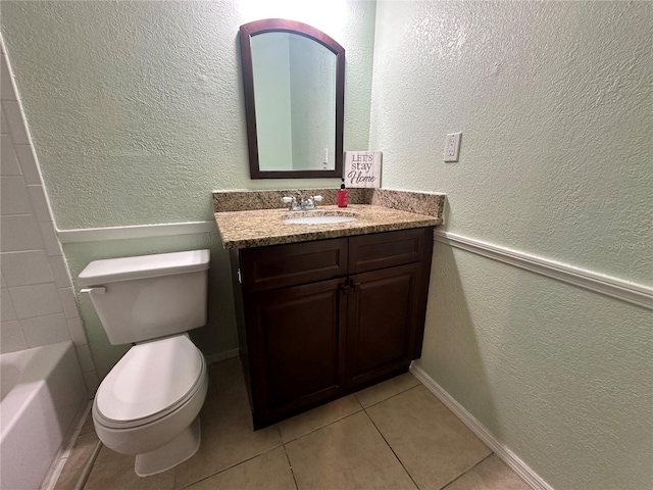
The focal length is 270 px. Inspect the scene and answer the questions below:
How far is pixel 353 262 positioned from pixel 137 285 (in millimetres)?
889

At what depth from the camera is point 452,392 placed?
1.31 meters

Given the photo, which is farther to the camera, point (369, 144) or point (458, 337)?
point (369, 144)

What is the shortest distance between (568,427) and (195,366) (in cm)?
130

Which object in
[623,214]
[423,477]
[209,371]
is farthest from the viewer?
[209,371]

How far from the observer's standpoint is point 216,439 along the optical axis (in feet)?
3.83

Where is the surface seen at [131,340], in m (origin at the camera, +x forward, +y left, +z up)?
(1.17, 0.84, -0.41)

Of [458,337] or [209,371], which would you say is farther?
[209,371]

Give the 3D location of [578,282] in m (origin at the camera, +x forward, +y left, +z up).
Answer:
(0.81, -0.74, -0.11)

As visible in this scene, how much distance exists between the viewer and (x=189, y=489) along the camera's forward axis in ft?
3.22

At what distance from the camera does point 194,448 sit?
1.11 metres

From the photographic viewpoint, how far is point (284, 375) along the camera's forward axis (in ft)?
3.67

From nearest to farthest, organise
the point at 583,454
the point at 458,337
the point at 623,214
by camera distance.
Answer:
the point at 623,214 → the point at 583,454 → the point at 458,337

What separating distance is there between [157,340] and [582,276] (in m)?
1.57

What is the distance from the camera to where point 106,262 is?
46.4 inches

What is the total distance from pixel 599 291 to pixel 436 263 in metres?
0.59

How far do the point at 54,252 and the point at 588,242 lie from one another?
194 cm

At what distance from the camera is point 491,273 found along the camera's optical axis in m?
1.06

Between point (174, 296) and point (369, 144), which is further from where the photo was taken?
point (369, 144)

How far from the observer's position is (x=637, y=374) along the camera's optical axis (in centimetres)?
72

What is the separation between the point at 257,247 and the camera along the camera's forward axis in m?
0.94

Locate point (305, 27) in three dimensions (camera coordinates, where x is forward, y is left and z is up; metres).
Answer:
(1.36, 0.10, 1.09)

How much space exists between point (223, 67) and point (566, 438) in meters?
1.96
